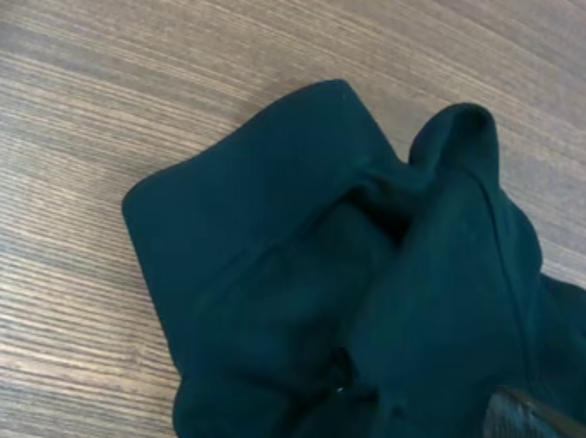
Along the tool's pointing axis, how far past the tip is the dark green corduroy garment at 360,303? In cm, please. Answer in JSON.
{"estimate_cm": 13.1}
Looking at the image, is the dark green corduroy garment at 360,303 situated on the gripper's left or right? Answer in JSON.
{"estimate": "right"}
